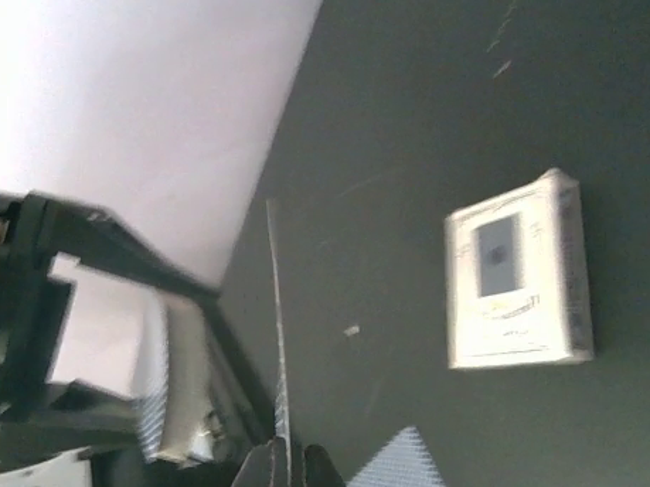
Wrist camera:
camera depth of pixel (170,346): 23.9 cm
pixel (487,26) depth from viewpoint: 36.5 cm
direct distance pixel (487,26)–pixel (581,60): 8.1 cm
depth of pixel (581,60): 30.2 cm
